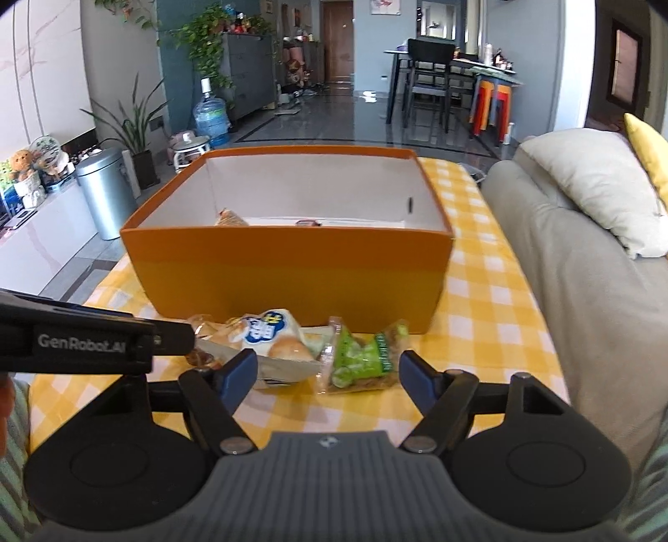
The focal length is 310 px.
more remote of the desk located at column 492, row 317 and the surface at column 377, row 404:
The desk located at column 492, row 317.
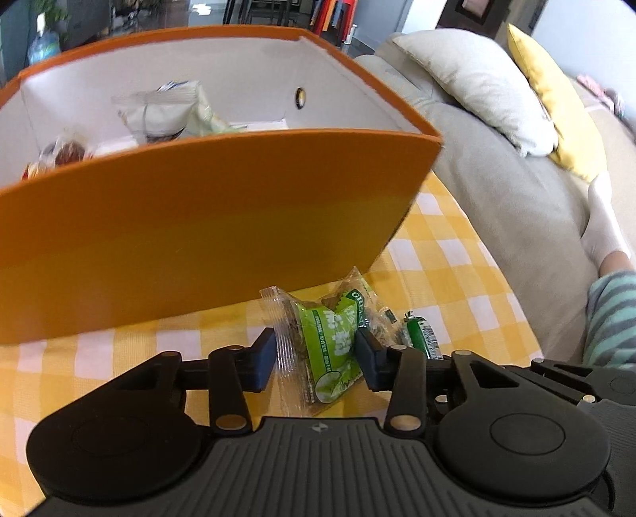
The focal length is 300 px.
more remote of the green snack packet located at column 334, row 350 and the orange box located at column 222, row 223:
The green snack packet.
